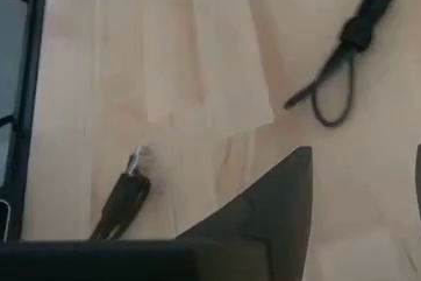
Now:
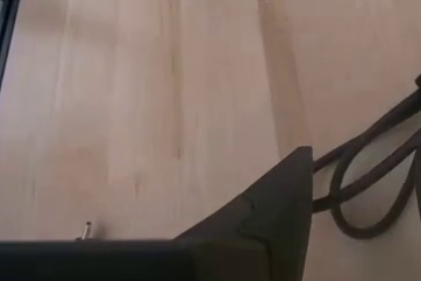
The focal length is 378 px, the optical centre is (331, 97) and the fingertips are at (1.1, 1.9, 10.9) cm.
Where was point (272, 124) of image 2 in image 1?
[263, 78]
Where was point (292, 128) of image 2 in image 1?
[278, 79]
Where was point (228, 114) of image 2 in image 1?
[234, 75]
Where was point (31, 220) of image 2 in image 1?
[87, 153]
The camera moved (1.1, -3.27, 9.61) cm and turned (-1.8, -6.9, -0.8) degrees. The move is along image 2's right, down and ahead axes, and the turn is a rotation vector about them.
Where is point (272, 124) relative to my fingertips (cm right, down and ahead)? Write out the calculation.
In image 1: (263, 78)
Lens distortion: small
Without the rotation = (263, 78) rotated by (1.8, 6.9, 0.8) degrees = (309, 66)
Shift in y = 66 − 124 = -58 px
Pixels from centre = 66 − 97 = -31 px
Depth = (focal length × move down − pixels from centre × move ahead) / shift = (378 × (-3.27) − (-31) × 9.61) / (-58) = (-1236.06 − (-297.91)) / (-58) = -938.15 / (-58) = 16.2 cm
Right of the camera = (x − centre x) × depth / focal length = (272 − 331) × 16.2 / 378 = -2.5 cm
Down from the camera = (y − centre y) × depth / focal length = (124 − 97) × 16.2 / 378 = 1.2 cm
Offset = (right, down, depth) − fingertips = (-2.5, 1.2, 16.2) − (1.1, 1.9, 10.9) = (-3.6, -0.7, 5.3) cm
Is that point where the fingertips would close? no
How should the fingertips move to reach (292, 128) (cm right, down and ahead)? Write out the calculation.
In image 1: (278, 79)
Lens distortion: small
Without the rotation = (278, 79) rotated by (1.8, 6.9, 0.8) degrees = (324, 67)
Shift in y = 67 − 128 = -61 px
Pixels from centre = 67 − 97 = -30 px
Depth = (focal length × move down − pixels from centre × move ahead) / shift = (378 × (-3.27) − (-30) × 9.61) / (-61) = (-1236.06 − (-288.3)) / (-61) = -947.76 / (-61) = 15.5 cm
Right of the camera = (x − centre x) × depth / focal length = (292 − 331) × 15.5 / 378 = -1.6 cm
Down from the camera = (y − centre y) × depth / focal length = (128 − 97) × 15.5 / 378 = 1.3 cm
Offset = (right, down, depth) − fingertips = (-1.6, 1.3, 15.5) − (1.1, 1.9, 10.9) = (-2.7, -0.6, 4.6) cm
Is that point where the fingertips would close? no
